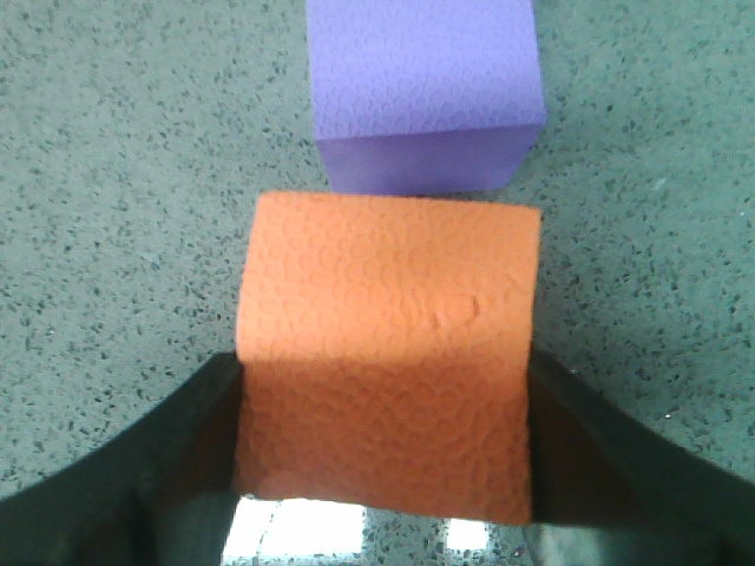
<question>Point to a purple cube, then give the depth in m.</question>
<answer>(419, 89), 0.15 m</answer>
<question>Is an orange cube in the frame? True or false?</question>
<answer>True.</answer>
